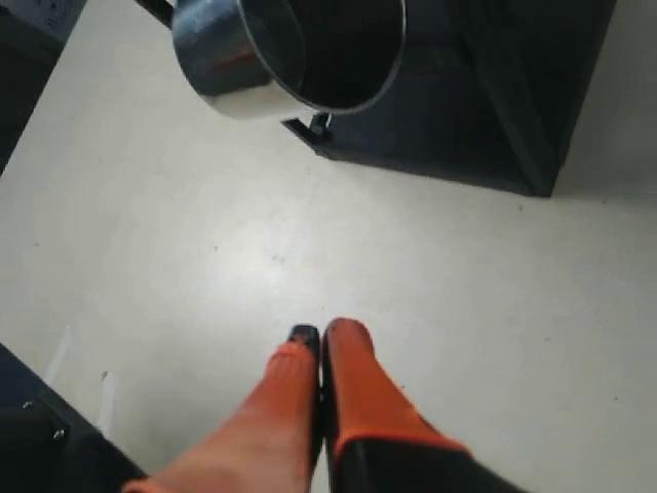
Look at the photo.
Give a pixel on the black rack, and its distance along the optical axis in millimetres. <492, 92>, 259 mm
Give me the range from the camera to pixel <146, 344>. I need it in millimetres. Just the number. 555
